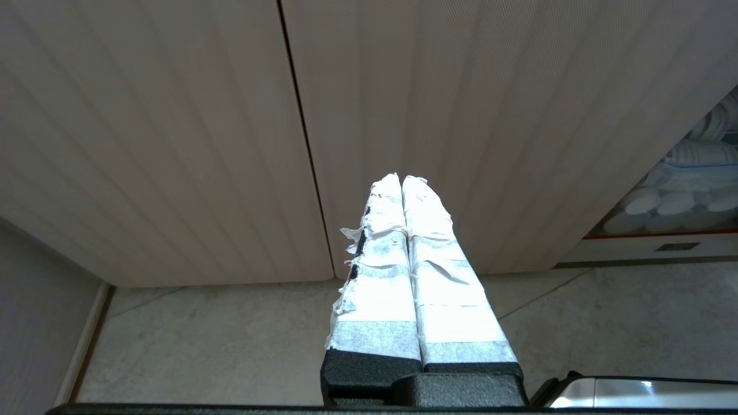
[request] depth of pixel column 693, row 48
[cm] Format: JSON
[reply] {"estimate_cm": 31.9}
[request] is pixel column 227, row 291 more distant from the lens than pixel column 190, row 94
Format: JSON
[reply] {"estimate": true}
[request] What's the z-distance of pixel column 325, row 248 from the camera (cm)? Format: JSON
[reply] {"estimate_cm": 61.7}
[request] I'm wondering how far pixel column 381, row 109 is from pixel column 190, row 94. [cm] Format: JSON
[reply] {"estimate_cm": 17.6}
